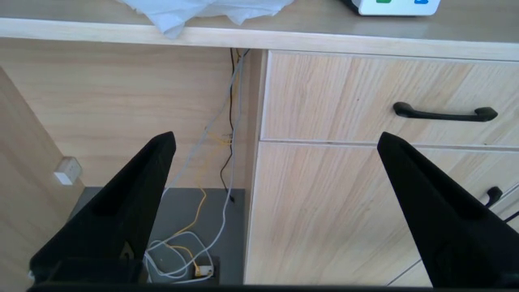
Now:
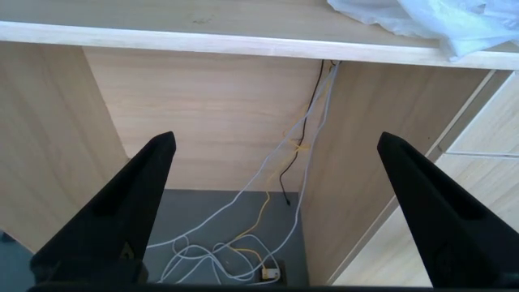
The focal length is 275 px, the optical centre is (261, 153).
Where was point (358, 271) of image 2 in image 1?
[262, 266]
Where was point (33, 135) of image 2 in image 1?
out of view
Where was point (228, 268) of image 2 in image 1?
[161, 265]
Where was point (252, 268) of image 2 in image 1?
[185, 265]
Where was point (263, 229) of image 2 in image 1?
[203, 227]
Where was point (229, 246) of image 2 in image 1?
[166, 243]
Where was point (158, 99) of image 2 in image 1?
[78, 95]
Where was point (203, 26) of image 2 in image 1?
out of view
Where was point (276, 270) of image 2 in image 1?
[210, 267]
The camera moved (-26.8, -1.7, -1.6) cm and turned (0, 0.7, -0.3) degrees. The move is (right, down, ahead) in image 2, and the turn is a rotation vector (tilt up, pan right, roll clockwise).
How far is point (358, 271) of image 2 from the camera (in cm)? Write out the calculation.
Same point in image 1: (262, 266)
Lens distortion: small
Corrected for the turn = (262, 266) rotated by (0, -0.7, 0.3) degrees = (258, 266)
Shift in x = 258 - 358 = -100 px
Pixels from centre = 258 - 261 = -3 px
Depth = (focal length · move right - pixels from centre · move ahead) / shift = (275 · (-26.8) - (-3) · (-1.6)) / (-100) = (-7370 - 4.8) / (-100) = -7374.8 / (-100) = 73.7 cm
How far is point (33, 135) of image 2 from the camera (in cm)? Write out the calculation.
Same point in image 1: out of view, so can't triangulate
Estimated depth ≈ 60.8 cm
